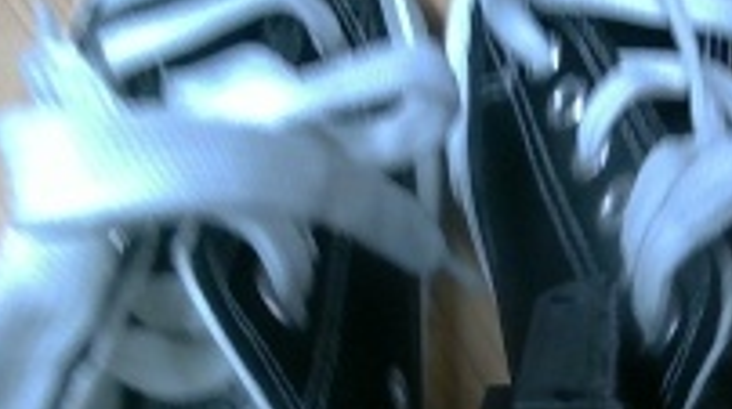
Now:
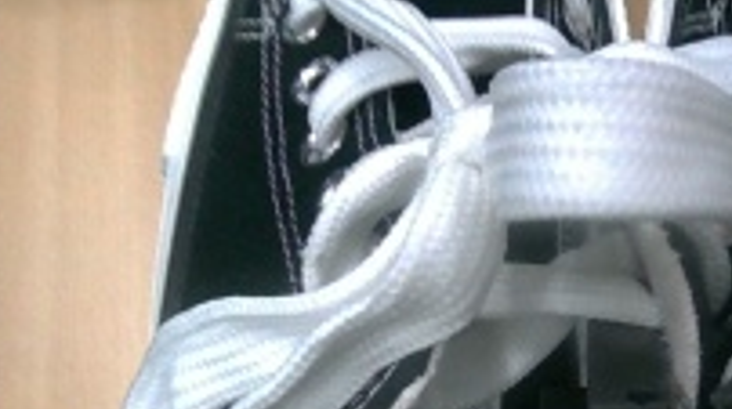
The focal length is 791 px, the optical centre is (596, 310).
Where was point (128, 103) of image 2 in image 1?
out of view
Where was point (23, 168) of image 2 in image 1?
out of view
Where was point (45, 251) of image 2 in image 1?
out of view
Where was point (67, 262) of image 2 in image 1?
out of view
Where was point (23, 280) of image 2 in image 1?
out of view
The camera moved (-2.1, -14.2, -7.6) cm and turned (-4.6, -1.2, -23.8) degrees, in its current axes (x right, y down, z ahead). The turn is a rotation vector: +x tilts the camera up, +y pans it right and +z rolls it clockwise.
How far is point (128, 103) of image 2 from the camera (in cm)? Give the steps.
Match in image 1: out of view, so can't triangulate
Depth by eye ≈ 31.2 cm
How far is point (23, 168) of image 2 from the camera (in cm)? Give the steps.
Match in image 1: out of view, so can't triangulate
Depth by eye ≈ 29.8 cm
